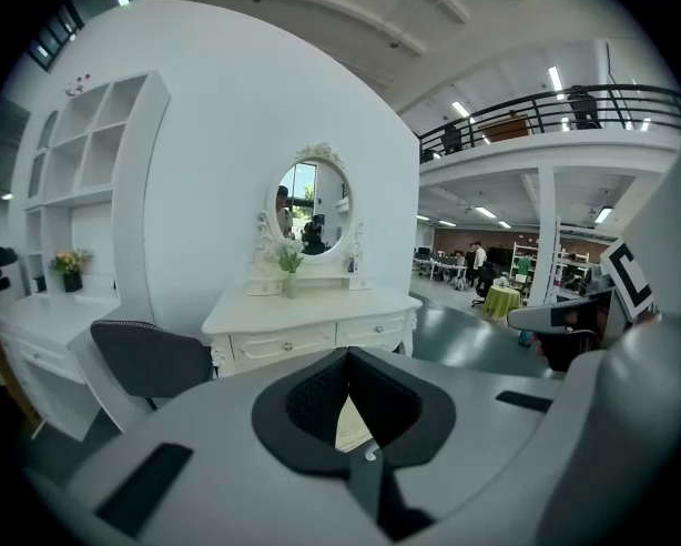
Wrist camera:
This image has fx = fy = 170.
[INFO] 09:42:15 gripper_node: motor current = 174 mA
### Determine the distance from the curved white partition at column 206, row 185 to the spot at pixel column 496, row 274.
505.3cm

### Guess how far the glossy floor at column 464, row 331 is from the lens.
204.7cm

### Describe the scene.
A wide-angle view over a grey gripper shows an ornate white dressing table with an oval mirror and a vase of flowers. A white shelving unit with a desk and a dark chair stand to the left. On the right is a large open workspace with people, desks and a railed upper level.

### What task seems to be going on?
A gripper seems to be facing a white dressing table, but the exact task isn't clear.

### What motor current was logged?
The logged motor current was 174 mA.

### What is the direct line distance between the glossy floor at column 464, row 331 and the dressing table at column 312, row 321?
248.3cm

### Is the distance from the camera to the dressing table at column 312, row 321 greater than the distance to the spot at pixel column 430, row 245?
Nope

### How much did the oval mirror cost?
The photo can't show what the mirror cost.

